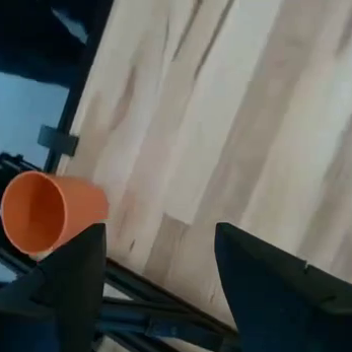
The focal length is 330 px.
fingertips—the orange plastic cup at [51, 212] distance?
About 12.0 inches.
